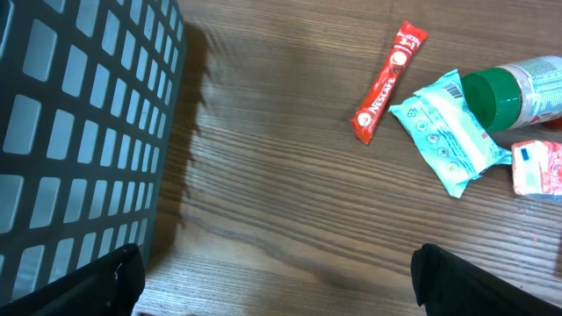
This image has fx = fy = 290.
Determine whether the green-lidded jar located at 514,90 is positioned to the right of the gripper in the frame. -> Yes.
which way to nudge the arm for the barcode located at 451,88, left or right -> Right.
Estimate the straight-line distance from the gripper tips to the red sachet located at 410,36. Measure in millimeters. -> Roughly 335 millimeters.
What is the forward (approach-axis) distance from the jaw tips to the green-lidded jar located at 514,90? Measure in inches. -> Roughly 7.7 inches.
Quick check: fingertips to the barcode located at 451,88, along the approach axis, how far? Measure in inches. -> Roughly 9.1 inches.
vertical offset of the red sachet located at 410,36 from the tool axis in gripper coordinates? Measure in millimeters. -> Up 54 millimeters.
